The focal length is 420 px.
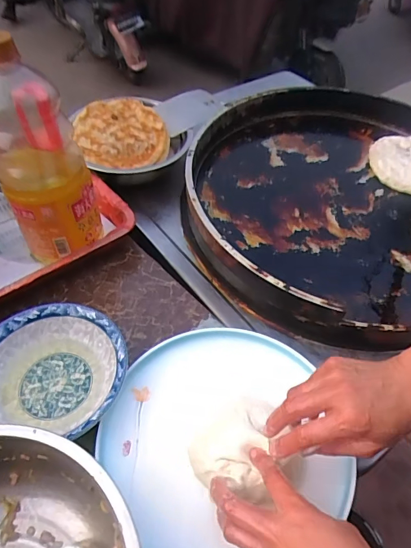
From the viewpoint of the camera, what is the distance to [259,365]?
1.625 feet

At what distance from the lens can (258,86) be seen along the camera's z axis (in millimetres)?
1051

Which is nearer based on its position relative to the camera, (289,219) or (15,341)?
(15,341)

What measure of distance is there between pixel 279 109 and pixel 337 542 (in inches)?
30.36

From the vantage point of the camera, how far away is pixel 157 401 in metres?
0.471

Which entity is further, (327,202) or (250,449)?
(327,202)

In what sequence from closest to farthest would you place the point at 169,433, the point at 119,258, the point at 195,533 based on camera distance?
the point at 195,533, the point at 169,433, the point at 119,258

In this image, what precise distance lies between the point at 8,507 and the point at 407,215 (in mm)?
698

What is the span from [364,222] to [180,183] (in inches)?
13.28

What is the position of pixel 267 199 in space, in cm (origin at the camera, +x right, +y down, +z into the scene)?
(10.6, -12.8, 71.4)

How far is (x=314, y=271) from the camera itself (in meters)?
0.620

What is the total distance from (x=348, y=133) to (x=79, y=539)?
2.755ft

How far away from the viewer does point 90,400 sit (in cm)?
46.9

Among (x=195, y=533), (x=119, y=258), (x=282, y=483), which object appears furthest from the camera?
(x=119, y=258)

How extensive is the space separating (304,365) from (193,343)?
0.436ft

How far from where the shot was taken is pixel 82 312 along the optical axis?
50.6cm

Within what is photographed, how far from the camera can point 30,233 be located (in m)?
0.567

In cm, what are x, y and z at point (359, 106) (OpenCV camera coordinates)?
(31.3, -34.0, 84.6)

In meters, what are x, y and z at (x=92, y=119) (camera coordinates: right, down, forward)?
(-0.206, -0.280, 0.752)

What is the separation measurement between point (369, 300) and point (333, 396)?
27.5cm

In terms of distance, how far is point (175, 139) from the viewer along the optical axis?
31.10 inches

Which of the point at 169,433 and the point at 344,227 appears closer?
the point at 169,433

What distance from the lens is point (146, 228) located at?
702mm
